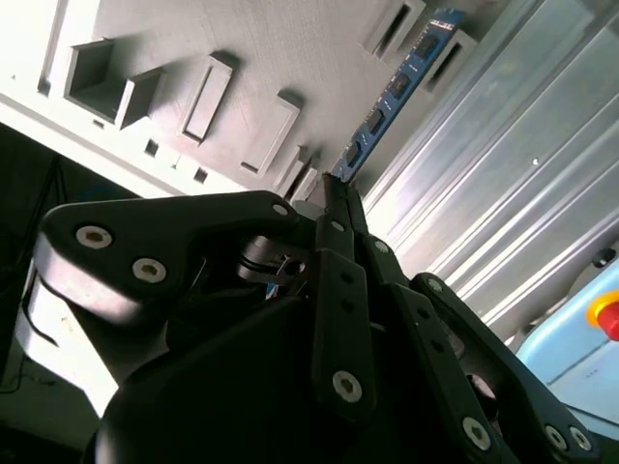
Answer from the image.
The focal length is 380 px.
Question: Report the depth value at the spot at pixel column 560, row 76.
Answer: I'd estimate 23.9 cm.

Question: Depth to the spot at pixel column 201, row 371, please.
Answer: Depth: 6.4 cm.

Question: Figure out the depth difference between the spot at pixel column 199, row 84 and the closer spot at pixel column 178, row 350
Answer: The spot at pixel column 199, row 84 is 16.7 cm farther back.

